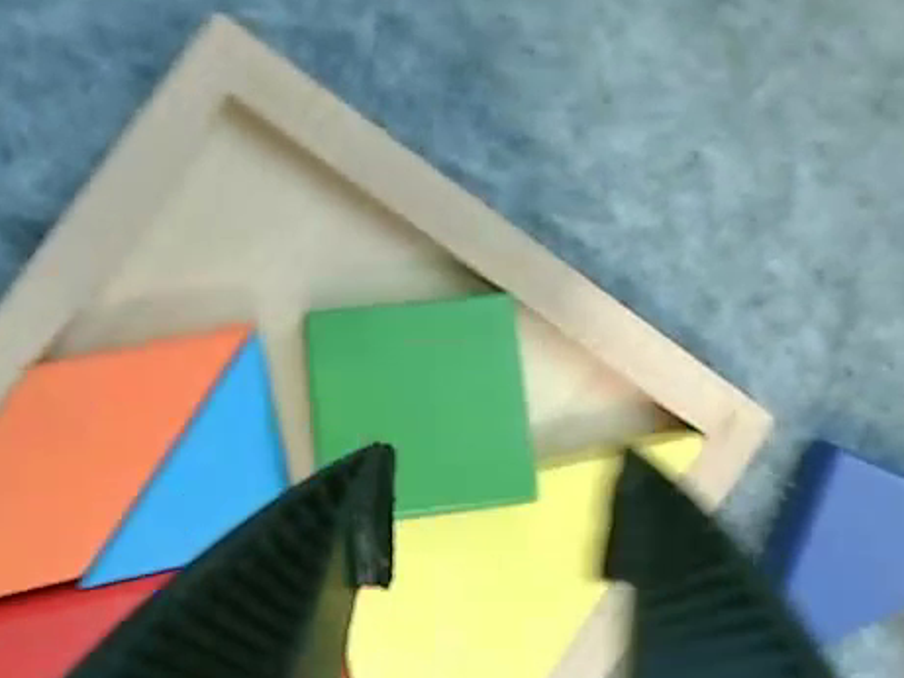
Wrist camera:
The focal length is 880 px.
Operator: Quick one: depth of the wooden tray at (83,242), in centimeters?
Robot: 14.1 cm.
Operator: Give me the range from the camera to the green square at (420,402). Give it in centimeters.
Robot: 15.0 cm.
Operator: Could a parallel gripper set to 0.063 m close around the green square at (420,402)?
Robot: Yep.
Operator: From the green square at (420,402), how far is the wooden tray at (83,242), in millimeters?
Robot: 60 mm.
